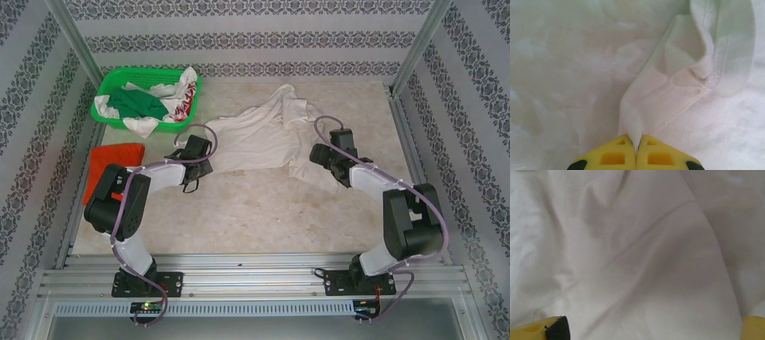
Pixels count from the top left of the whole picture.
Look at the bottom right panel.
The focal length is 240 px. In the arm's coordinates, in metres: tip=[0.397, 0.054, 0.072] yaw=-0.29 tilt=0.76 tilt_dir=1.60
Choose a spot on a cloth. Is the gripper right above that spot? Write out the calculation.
Cloth: at (653, 272)
Spot straight below the gripper: (682, 318)
Offset right in the picture ≈ -0.018 m
Offset up in the picture ≈ 0.030 m
Picture right, in the arm's axes = (cos(yaw), sin(yaw)) = (cos(-0.29), sin(-0.29)) = (0.958, -0.286)
Picture up, in the arm's axes = (-sin(yaw), cos(yaw)) = (0.286, 0.958)
Move = offset right · picture right + offset up · picture up = -0.018 · (0.958, -0.286) + 0.030 · (0.286, 0.958) = (-0.009, 0.034) m
Target = tip + move = (0.397, 0.054) + (-0.009, 0.034) = (0.388, 0.088) m
Length of the move = √((-0.009)² + 0.034²) = 0.035 m
Lined up (within 0.02 m)? 0.035 ≥ 0.02, so no
